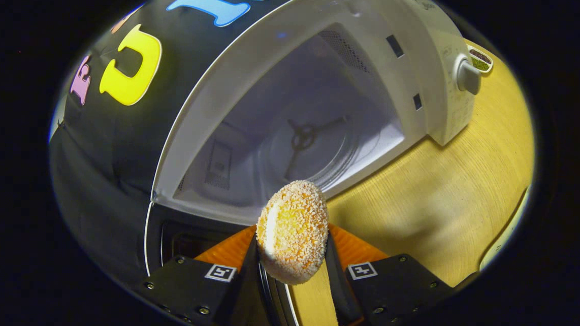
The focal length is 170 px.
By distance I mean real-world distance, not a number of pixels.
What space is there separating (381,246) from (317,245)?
164 mm

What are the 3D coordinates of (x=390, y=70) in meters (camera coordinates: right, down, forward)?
(0.097, -0.100, 0.108)

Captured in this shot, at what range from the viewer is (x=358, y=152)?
0.765 ft

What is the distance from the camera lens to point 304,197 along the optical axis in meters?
0.120

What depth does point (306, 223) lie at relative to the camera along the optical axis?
10.8 cm

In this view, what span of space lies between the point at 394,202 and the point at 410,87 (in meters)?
0.183

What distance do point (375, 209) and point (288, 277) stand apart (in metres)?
0.187

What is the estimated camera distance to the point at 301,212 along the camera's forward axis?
112 millimetres

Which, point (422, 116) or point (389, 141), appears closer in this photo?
point (422, 116)

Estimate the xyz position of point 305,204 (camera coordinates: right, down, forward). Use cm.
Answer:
(1.2, 3.5, 11.6)

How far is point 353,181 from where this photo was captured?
0.239m

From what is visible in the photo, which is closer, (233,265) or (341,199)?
(233,265)

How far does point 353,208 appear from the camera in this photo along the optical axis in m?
0.247

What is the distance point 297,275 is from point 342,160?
20.0 cm

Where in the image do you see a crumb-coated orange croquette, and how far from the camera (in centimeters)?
(293, 230), 10.6 centimeters

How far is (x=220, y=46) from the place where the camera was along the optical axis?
0.317 meters

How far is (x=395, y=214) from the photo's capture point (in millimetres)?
194

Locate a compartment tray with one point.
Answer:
[481,60]

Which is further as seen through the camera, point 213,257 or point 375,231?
point 375,231

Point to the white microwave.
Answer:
[421,38]
